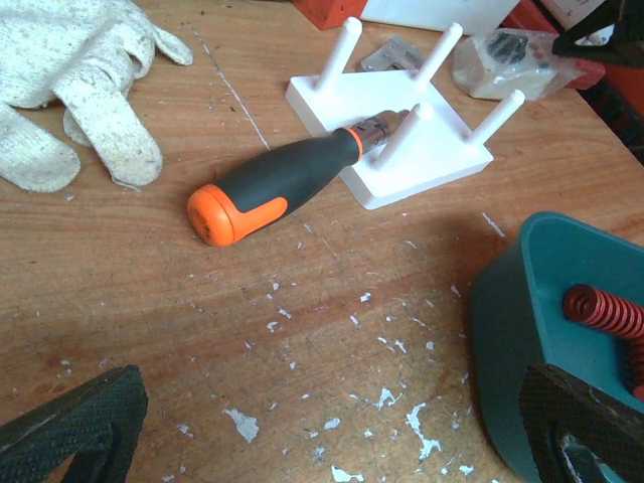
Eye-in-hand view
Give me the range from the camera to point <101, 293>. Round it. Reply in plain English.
7 in, roughly.
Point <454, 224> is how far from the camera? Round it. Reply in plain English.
Looks like 12 in.
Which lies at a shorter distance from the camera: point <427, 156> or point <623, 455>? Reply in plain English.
That would be point <623, 455>.
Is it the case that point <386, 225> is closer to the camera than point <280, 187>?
No.
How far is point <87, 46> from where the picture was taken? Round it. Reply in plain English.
It's about 8 in away.
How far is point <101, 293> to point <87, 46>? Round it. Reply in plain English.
approx 5 in
